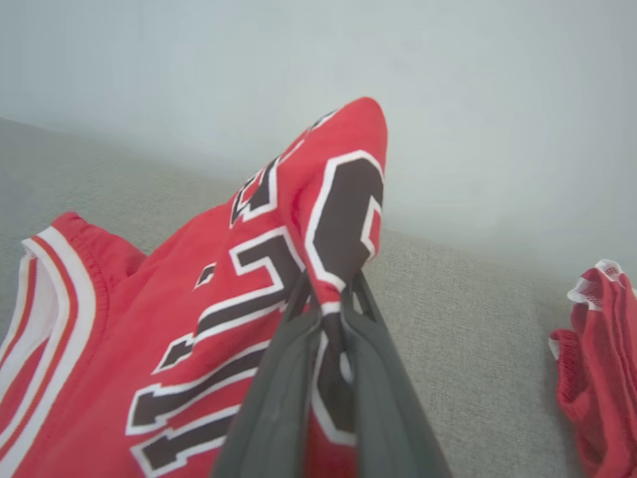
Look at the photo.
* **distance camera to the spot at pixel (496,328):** 0.229 m
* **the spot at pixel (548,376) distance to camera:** 0.199 m
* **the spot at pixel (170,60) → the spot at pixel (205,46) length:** 0.059 m
